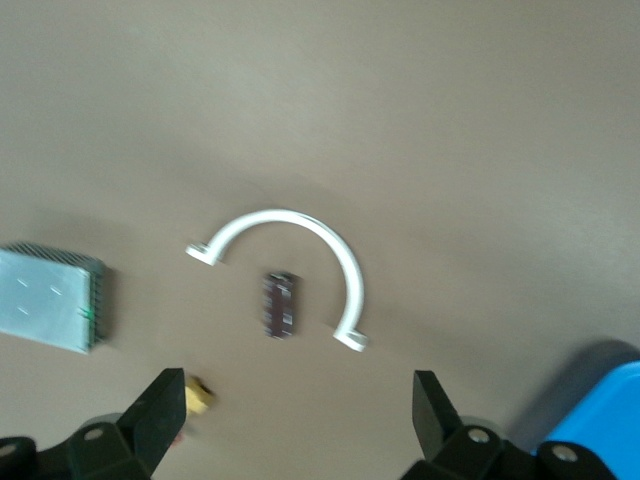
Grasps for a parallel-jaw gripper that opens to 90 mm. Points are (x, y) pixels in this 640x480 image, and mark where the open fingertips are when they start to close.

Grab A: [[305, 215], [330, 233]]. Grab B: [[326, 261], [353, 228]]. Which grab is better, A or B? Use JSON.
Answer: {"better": "B", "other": "too_narrow"}

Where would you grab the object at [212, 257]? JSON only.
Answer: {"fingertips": [[310, 237], [324, 211]]}

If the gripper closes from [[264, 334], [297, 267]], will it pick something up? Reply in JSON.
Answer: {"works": true}

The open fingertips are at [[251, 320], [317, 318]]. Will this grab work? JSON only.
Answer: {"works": true}

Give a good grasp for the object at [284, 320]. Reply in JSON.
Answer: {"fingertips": [[262, 300], [305, 303]]}

